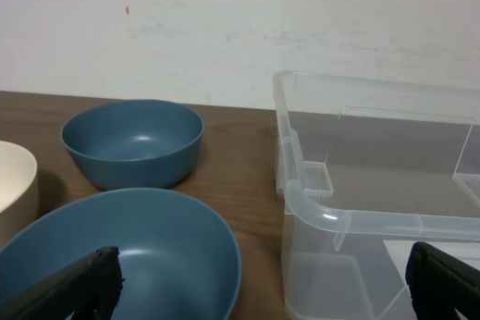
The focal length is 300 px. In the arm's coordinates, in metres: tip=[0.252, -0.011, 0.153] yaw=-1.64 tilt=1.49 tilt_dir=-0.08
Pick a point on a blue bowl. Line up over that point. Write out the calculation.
Blue bowl: pixel (131, 139)
Going straight down, the gripper lands: below the image
Offset right in the image ≈ -0.171 m
Offset up in the image ≈ 0.324 m
Image right, in the arm's axes = (cos(yaw), sin(yaw)) = (cos(-1.64), sin(-1.64)) = (-0.069, -0.998)
Image up, in the arm's axes = (-sin(yaw), cos(yaw)) = (0.998, -0.069)
Move = offset right × image right + offset up × image up = -0.171 × (-0.069, -0.998) + 0.324 × (0.998, -0.069) = (0.335, 0.148) m
Goal = tip + move = (0.252, -0.011) + (0.335, 0.148) = (0.587, 0.137) m
Distance to move = √(0.335² + 0.148²) = 0.366 m
Lined up to begin with (within 0.02 m)? 0.366 ≥ 0.02, so no
